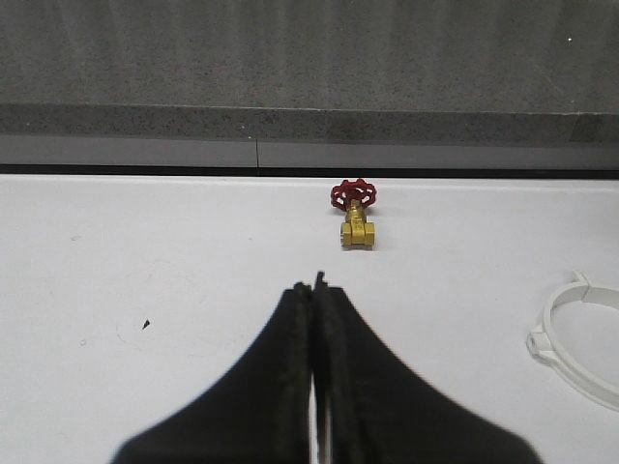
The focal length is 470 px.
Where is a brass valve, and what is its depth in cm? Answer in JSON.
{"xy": [351, 197], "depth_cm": 52.8}
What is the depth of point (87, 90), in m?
0.561
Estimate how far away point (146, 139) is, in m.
0.570
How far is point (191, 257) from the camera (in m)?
0.487
